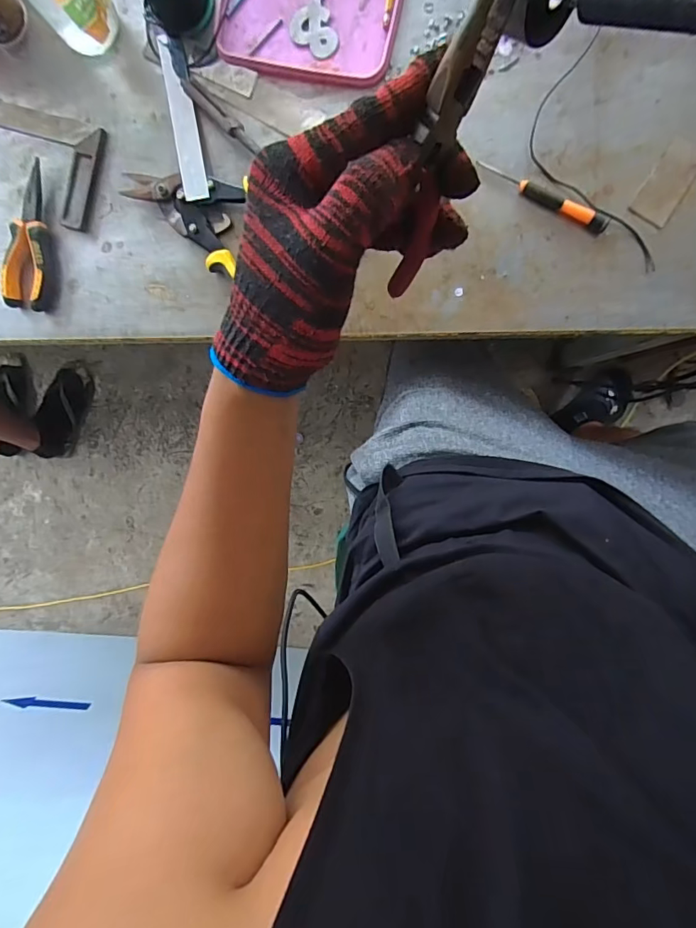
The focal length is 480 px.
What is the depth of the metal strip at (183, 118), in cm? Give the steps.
Opposite edges: (169, 39), (198, 200)
Actual span across the line of sight: about 17.6 cm
Span in the image = sqrt((198 - 169)^2 + (200 - 39)^2) = 164 px
Distance = focal length * actual span / span in the image = 480 * 17.6 / 164 = 51.5 cm
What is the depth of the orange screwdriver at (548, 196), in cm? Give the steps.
Opposite edges: (477, 162), (605, 228)
Actual span across the line of sight: about 14.5 cm
Span in the image = sqrt((605 - 477)^2 + (228 - 162)^2) = 144 px
Distance = focal length * actual span / span in the image = 480 * 14.5 / 144 = 48.3 cm
